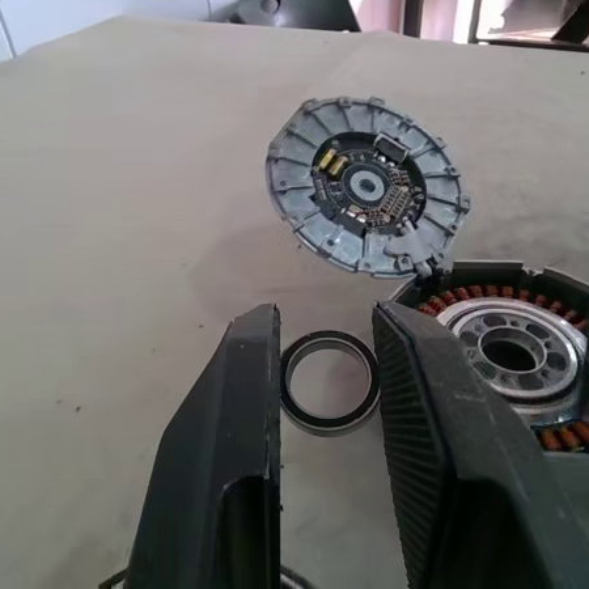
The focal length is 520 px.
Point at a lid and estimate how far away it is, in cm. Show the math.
Pixel: (367, 189)
Endpoints: (279, 134), (453, 239)
Span in the image = √((453 − 279)² + (239 − 134)²) = 203 px
True span ≈ 7.1 cm
Depth = focal length × true span ÷ span in the image = 520 × 7.1 ÷ 203 = 18.2 cm
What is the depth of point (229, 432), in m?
0.06
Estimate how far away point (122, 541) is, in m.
0.16
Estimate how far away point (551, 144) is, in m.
0.34
